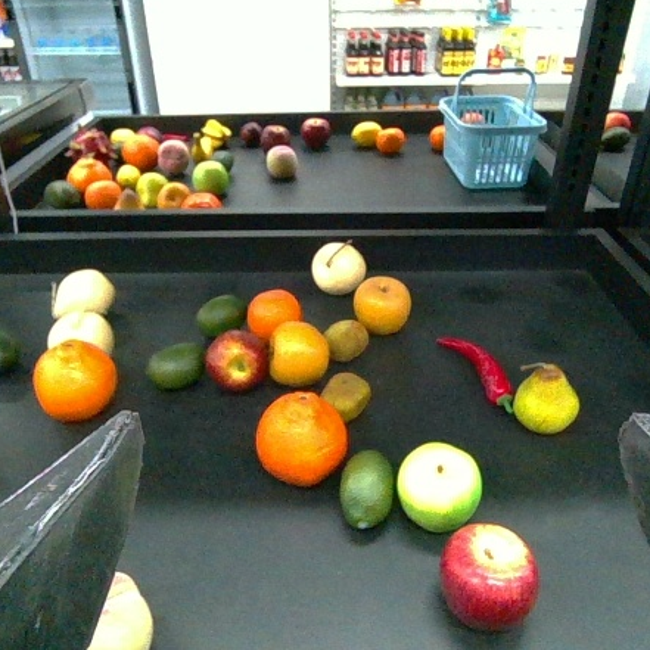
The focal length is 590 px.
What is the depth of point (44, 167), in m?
1.41
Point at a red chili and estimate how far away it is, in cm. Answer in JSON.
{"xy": [495, 381], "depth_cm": 75.0}
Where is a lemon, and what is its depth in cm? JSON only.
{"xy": [366, 133], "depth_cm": 181.2}
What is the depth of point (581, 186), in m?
1.08
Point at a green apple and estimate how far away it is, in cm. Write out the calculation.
Location: (439, 487)
Edge pixels: (399, 465), (477, 508)
Size in the image = √((477 − 399)² + (508 − 465)²) = 89 px
Physical size ≈ 8.4 cm
Distance = focal length × physical size / size in the image = 590 × 8.4 / 89 = 55.7 cm
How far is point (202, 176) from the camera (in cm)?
137.4
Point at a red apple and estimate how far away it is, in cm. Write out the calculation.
Location: (490, 578)
Edge pixels: (441, 577), (538, 577)
Size in the image = 538 − 441 = 97 px
Physical size ≈ 7.9 cm
Distance = focal length × physical size / size in the image = 590 × 7.9 / 97 = 48.1 cm
